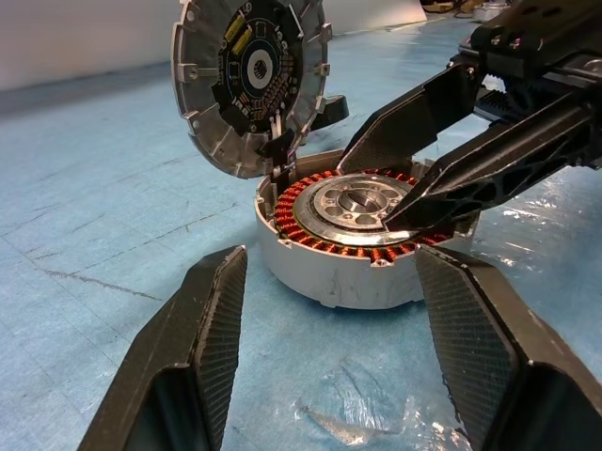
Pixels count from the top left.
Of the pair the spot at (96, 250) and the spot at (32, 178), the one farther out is the spot at (32, 178).
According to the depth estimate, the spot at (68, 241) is 197mm from the camera.
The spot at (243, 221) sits 207mm from the camera.
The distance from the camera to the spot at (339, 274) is 129mm.
